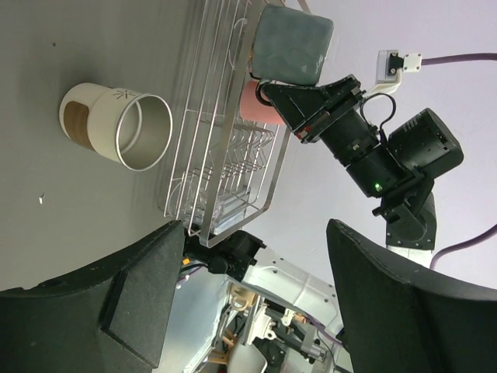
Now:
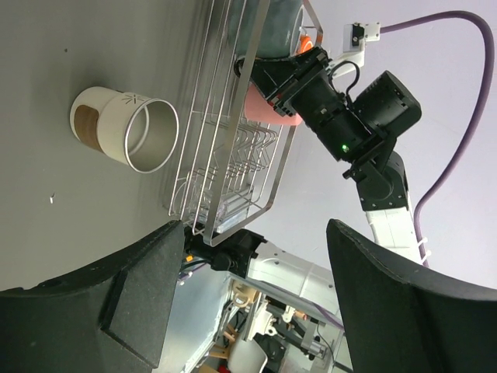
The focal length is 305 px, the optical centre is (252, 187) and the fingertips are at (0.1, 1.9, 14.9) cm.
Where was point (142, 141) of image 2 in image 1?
[135, 138]
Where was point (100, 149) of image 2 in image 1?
[91, 147]
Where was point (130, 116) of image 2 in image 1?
[122, 112]
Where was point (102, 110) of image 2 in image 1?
[92, 106]
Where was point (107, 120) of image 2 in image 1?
[98, 116]
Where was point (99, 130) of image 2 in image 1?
[89, 126]
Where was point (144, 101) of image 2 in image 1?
[136, 96]
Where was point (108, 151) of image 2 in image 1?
[99, 149]
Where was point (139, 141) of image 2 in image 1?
[132, 139]
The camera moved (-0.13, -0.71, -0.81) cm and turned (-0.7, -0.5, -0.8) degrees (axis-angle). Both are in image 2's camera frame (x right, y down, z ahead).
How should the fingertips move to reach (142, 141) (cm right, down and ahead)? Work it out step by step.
Same point in image 1: (135, 138)
Lens distortion: small
Corrected for the turn = (135, 138) rotated by (0.7, 0.5, 0.8) degrees = (139, 133)
Disparity in y = 133 - 141 = -8 px, too small to triangulate
Estimated depth: about 34.9 cm
Right of the camera = (x - centre x) * depth / focal length = (142 - 252) * 34.9 / 305 = -12.6 cm
Down from the camera = (y - centre y) * depth / focal length = (141 - 187) * 34.9 / 305 = -5.3 cm
Offset = (right, down, depth) - fingertips = (-12.6, -5.3, 34.9) - (0.1, 1.9, 14.9) = (-12.7, -7.2, 20.0) cm
Between the fingers? no
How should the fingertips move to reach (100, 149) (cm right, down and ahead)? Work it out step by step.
Same point in image 1: (91, 147)
Lens distortion: small
Corrected for the turn = (91, 147) rotated by (0.7, 0.5, 0.8) degrees = (95, 141)
Disparity in y = 141 - 149 = -8 px, too small to triangulate
Estimated depth: about 30.0 cm
Right of the camera: about -15.1 cm
Down from the camera: about -3.7 cm
Offset = (right, down, depth) - fingertips = (-15.1, -3.7, 30.0) - (0.1, 1.9, 14.9) = (-15.2, -5.6, 15.1) cm
Between the fingers? no
